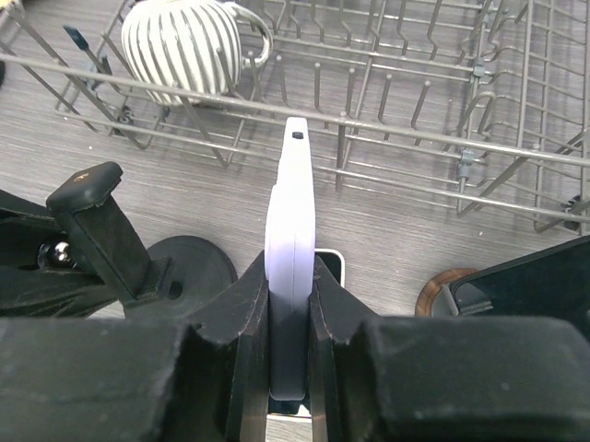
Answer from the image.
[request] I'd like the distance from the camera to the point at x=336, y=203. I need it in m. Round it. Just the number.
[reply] 0.37
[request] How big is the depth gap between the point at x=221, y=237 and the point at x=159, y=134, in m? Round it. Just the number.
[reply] 0.07
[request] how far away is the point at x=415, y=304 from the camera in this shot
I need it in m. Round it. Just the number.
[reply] 0.33
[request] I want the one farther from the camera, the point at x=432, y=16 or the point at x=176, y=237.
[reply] point at x=432, y=16
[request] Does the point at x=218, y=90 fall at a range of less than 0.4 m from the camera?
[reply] Yes
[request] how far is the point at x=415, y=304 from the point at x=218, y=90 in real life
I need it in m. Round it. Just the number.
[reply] 0.26
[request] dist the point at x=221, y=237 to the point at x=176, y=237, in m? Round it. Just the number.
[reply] 0.04
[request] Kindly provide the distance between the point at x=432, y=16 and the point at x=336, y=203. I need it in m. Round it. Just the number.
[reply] 0.25
